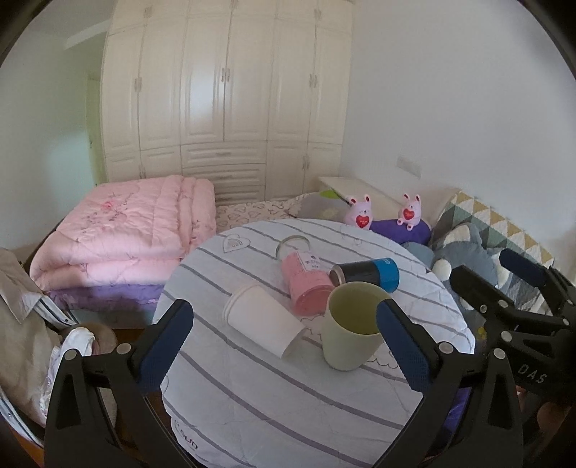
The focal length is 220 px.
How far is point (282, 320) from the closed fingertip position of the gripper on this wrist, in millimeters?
136

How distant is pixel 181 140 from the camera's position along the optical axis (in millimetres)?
1656

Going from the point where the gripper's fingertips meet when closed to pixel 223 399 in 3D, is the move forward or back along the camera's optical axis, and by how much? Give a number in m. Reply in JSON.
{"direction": "forward", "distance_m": 0.065}

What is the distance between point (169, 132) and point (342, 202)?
154.0 cm

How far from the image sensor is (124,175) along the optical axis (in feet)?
5.31

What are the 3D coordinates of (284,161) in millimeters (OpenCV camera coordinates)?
(17, -718, 2014)

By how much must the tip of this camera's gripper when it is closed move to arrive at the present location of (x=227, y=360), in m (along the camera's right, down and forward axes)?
(-0.069, 0.119, 0.112)

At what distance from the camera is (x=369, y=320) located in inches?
9.58

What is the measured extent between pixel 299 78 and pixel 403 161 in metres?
1.18

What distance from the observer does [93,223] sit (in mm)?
763

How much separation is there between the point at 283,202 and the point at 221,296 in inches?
55.84

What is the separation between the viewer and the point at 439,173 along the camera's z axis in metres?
1.06

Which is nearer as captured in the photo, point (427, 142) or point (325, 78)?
point (427, 142)

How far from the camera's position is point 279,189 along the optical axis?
84.25 inches

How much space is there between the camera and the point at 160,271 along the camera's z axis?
2.463ft

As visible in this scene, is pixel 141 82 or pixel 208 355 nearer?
pixel 208 355

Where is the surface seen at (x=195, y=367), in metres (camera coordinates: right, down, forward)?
(-0.108, 0.161, 0.225)

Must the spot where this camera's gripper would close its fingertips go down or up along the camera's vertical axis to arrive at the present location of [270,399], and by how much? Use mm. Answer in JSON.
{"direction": "down", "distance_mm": 148}

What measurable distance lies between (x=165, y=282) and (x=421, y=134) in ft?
5.41

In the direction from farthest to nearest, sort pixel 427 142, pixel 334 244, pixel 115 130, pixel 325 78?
1. pixel 325 78
2. pixel 115 130
3. pixel 427 142
4. pixel 334 244

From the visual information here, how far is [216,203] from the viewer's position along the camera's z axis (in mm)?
2026

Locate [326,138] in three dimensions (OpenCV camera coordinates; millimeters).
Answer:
(427, -965, 2001)

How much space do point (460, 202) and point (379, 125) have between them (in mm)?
1010

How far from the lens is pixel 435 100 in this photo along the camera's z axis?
0.94 metres

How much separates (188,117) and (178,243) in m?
1.37

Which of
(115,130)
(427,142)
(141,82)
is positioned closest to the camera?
(427,142)
